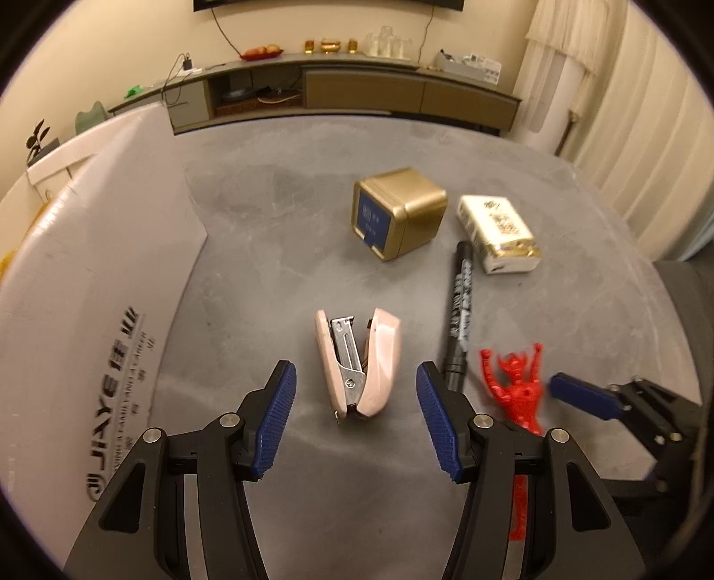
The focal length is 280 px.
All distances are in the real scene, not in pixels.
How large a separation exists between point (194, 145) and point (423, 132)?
1.110 feet

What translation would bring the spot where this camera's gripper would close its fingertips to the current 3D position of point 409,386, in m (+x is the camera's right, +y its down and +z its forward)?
(0.032, 0.016, 0.016)

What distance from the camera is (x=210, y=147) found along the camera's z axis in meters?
0.298

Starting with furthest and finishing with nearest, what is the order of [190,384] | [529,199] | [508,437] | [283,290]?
[529,199], [283,290], [190,384], [508,437]

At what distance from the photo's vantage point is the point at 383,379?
0.414 feet

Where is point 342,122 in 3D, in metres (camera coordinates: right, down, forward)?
(-0.015, -0.255, 0.347)

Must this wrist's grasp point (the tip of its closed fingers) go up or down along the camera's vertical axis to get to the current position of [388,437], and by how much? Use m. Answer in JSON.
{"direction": "down", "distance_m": 0.039}

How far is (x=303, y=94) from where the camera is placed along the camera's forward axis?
1.019 meters

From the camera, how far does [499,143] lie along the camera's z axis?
0.369 m

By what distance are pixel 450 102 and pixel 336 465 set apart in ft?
4.965

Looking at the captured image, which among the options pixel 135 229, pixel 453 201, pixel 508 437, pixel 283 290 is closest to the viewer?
pixel 508 437

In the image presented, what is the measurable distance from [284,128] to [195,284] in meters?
0.275

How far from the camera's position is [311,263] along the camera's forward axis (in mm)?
192

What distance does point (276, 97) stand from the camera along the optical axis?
3.566ft

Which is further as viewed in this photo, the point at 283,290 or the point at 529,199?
the point at 529,199

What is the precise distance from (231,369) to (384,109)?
4.508 ft

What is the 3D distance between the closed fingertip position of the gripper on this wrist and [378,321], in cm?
2.7

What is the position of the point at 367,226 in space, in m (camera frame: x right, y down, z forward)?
(0.010, -0.049, 0.192)

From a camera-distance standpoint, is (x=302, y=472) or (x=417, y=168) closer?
(x=302, y=472)

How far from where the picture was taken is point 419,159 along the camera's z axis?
29.4cm

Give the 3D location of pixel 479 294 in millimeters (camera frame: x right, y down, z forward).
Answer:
(92, -1, 186)

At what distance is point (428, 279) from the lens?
190mm

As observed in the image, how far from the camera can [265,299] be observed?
17.3 cm

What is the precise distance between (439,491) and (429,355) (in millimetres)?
81

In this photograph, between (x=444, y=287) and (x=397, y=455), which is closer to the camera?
(x=397, y=455)

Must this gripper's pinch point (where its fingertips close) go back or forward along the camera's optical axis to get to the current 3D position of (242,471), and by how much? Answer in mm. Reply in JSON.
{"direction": "back", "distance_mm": 69}

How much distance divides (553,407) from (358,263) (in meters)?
0.174
